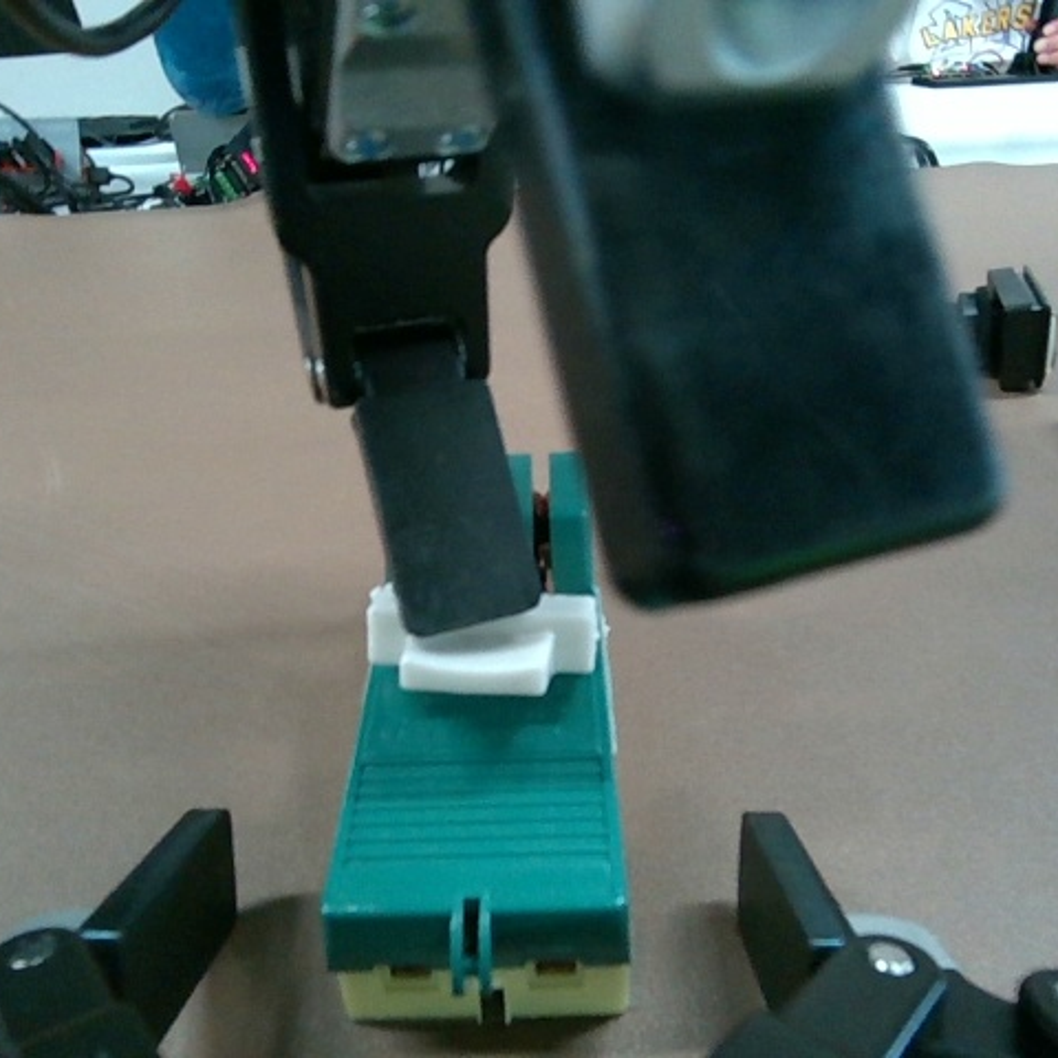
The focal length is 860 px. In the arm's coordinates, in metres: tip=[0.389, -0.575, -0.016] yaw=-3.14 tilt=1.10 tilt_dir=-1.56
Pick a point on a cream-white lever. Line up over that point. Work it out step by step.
Cream-white lever: at (488, 653)
Going straight down, the gripper lands at: (484, 861)
Error right in the picture ≈ 0.004 m
Error up in the picture ≈ 0.003 m
Picture right, in the arm's axes = (cos(yaw), sin(yaw)) = (cos(-3.14), sin(-3.14)) = (-1.000, -0.002)
Picture up, in the arm's axes = (-sin(yaw), cos(yaw)) = (0.002, -1.000)
Move = error right × picture right + error up × picture up = 0.004 × (-1.000, -0.002) + 0.003 × (0.002, -1.000) = (-0.004, -0.003) m
New position = tip + move = (0.389, -0.575) + (-0.004, -0.003) = (0.385, -0.578) m
Distance to move = √((-0.004)² + (-0.003)²) = 0.005 m
Lined up already (within 0.02 m)? 0.005 < 0.02, so yes
